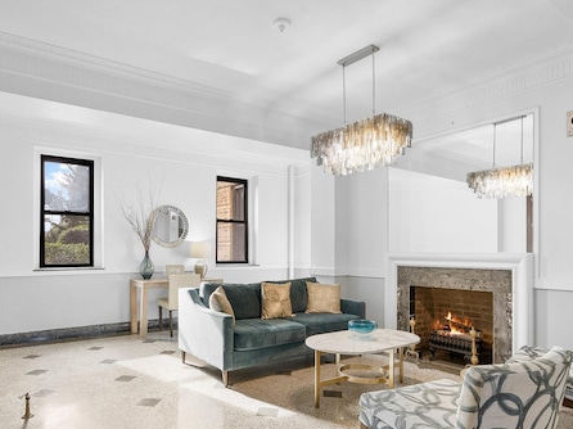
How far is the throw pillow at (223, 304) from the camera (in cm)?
382.6
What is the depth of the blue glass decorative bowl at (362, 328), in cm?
337.5
